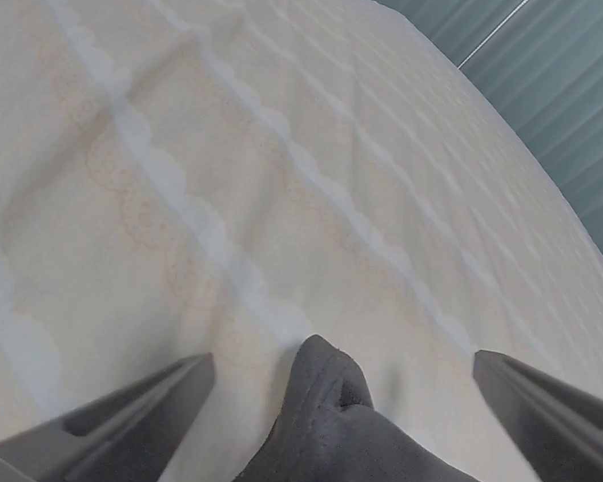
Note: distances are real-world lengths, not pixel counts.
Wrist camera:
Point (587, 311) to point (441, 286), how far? about 428 millimetres
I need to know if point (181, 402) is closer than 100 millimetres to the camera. yes
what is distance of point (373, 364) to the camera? about 127 millimetres
